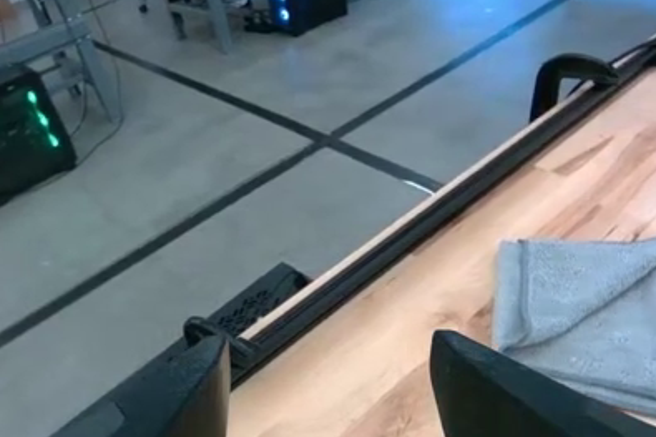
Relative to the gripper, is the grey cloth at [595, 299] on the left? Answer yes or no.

no

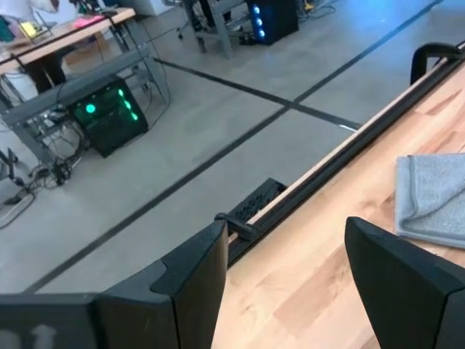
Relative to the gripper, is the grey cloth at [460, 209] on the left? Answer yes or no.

no

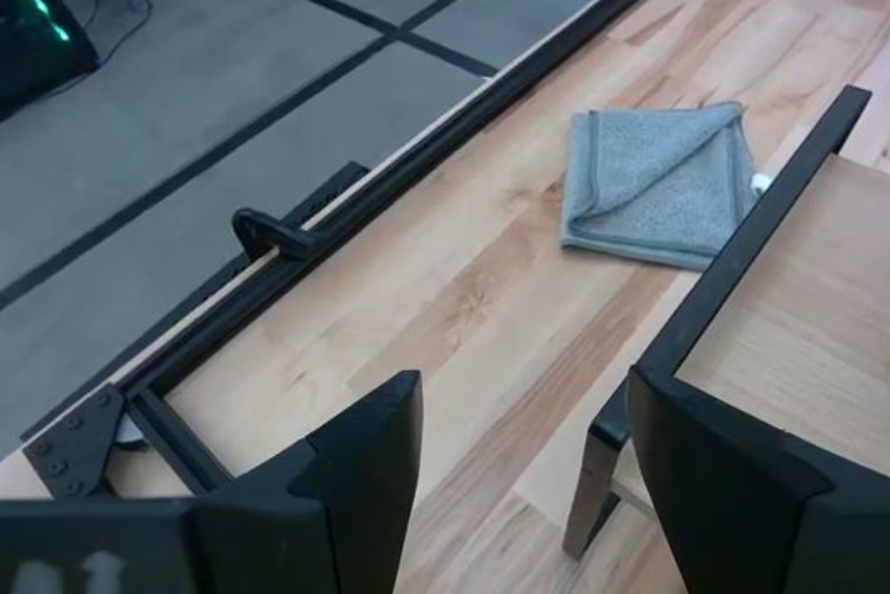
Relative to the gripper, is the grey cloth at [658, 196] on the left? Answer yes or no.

no

